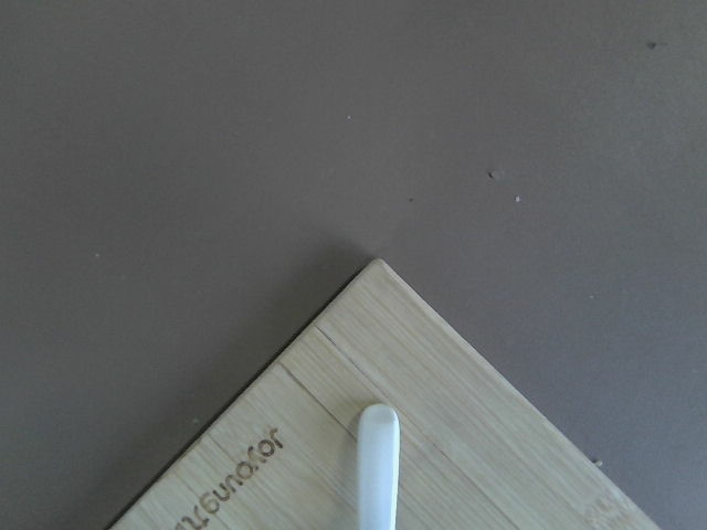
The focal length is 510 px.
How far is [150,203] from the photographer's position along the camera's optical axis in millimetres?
247

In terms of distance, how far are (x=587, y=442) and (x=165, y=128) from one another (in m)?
0.247

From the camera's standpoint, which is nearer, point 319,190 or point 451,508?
point 451,508

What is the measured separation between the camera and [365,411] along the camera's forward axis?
0.216m

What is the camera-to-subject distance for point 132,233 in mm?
247

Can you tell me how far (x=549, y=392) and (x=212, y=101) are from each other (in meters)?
0.210

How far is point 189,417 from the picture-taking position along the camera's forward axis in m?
0.242

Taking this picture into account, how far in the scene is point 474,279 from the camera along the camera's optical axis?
0.237m

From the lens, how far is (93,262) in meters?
0.248

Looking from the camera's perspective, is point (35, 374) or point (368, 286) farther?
point (35, 374)

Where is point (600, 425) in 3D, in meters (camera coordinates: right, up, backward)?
(0.111, -0.074, -0.232)

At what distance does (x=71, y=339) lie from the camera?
247 millimetres

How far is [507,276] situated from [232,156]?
0.466 feet

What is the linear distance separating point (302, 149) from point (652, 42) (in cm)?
17.0

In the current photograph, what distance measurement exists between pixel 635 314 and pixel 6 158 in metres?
0.311

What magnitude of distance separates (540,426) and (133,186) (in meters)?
0.218

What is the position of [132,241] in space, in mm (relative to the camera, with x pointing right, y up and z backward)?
(-108, 11, -247)

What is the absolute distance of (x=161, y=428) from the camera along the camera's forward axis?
24.3 cm

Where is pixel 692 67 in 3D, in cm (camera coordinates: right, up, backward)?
(15.6, 9.0, -23.4)

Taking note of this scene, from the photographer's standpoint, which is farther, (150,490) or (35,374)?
(35,374)

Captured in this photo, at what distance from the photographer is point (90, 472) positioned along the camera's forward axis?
244 millimetres
